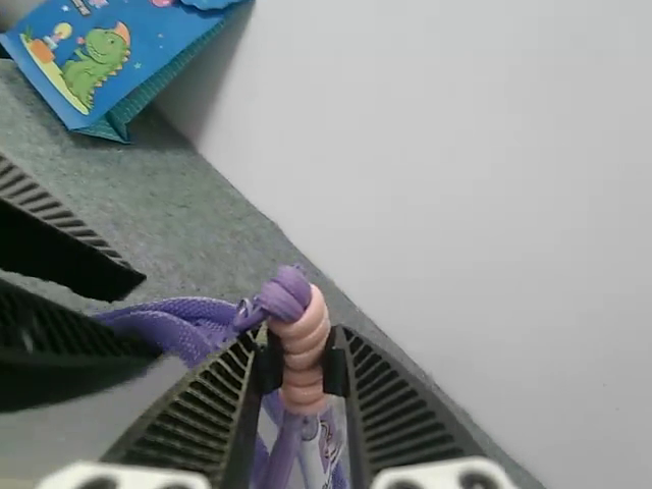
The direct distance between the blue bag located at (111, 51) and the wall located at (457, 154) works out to 0.420m.
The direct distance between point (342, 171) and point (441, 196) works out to 0.124m.
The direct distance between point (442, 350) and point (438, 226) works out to 0.146m.
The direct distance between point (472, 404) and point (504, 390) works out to 0.044m.
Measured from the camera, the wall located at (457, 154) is 0.467m away.
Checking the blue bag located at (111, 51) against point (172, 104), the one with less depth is the blue bag located at (111, 51).
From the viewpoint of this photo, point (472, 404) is 0.523m away.
